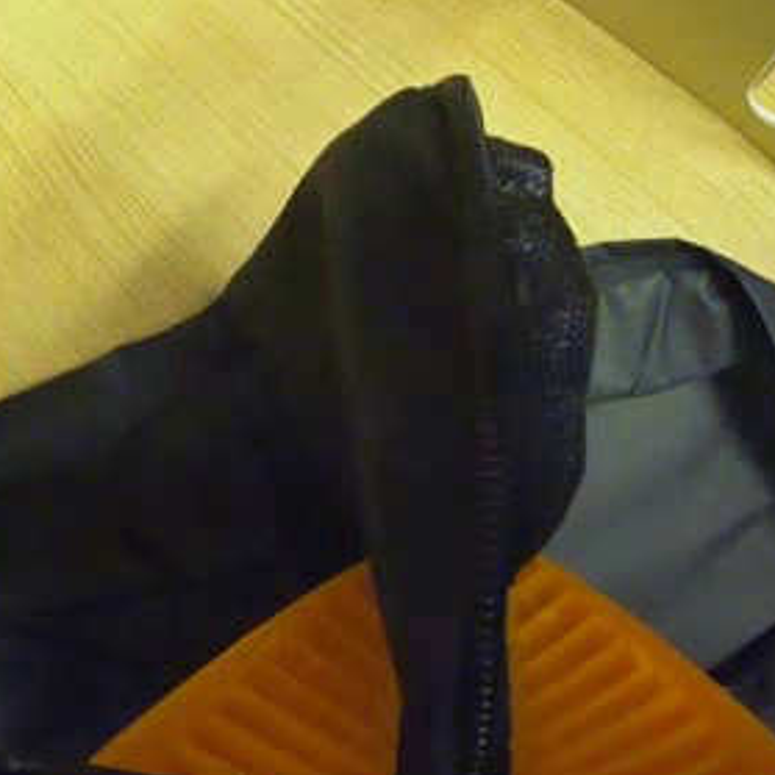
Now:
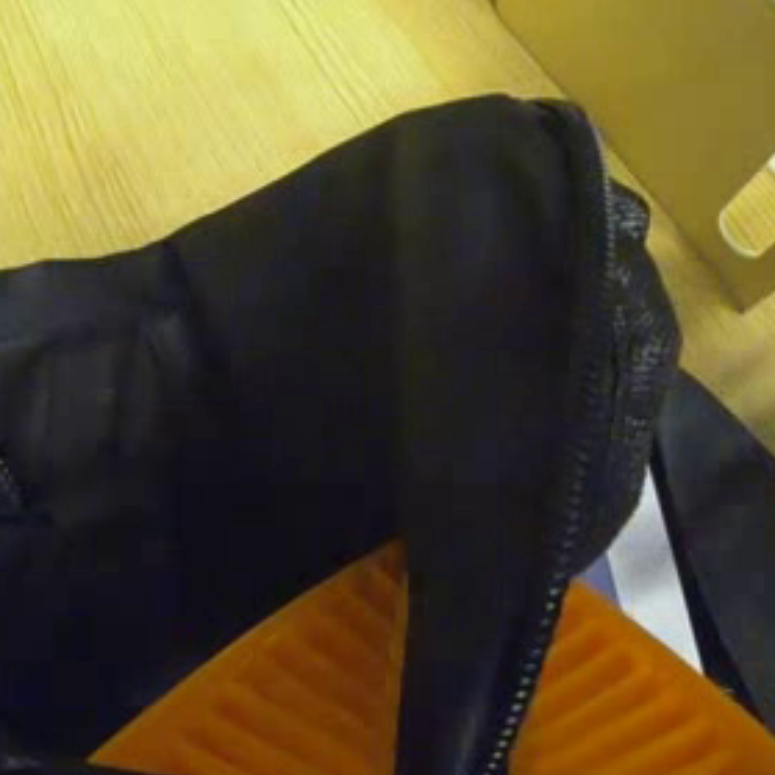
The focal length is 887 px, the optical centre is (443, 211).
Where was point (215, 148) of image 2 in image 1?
[232, 147]
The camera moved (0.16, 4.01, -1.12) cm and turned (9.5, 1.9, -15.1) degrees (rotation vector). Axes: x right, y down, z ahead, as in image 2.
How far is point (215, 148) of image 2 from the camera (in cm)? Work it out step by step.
Same point in image 1: (232, 147)
Lens distortion: too large to triangulate
Depth by eye ~ 41.0 cm
